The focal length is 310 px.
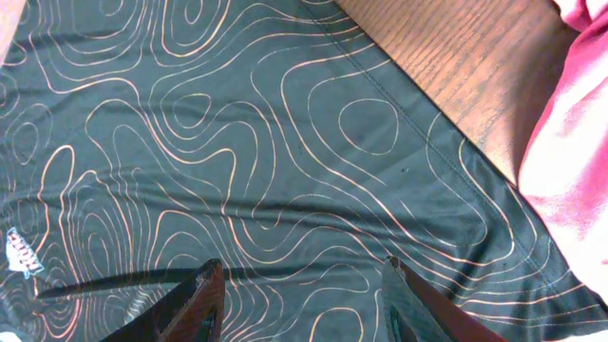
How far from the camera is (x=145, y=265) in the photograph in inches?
13.13

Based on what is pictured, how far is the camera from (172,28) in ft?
0.880

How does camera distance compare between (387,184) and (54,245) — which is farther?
(54,245)

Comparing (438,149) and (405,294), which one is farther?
(438,149)

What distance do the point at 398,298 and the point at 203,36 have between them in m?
0.255

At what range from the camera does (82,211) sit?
1.165 feet

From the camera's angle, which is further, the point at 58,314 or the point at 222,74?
the point at 58,314

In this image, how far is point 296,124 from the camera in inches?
9.62

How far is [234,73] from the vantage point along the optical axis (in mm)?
255

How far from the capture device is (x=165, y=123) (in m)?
0.289

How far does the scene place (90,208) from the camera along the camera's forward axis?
349 millimetres

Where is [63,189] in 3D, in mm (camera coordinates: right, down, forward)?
(-280, 24, 360)

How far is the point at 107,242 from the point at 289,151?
0.828 feet

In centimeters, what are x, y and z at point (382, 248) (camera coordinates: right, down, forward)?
(6.3, 6.1, 23.8)

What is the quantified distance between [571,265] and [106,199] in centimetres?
41.1

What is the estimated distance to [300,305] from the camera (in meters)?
0.274

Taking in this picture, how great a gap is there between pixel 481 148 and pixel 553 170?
42mm
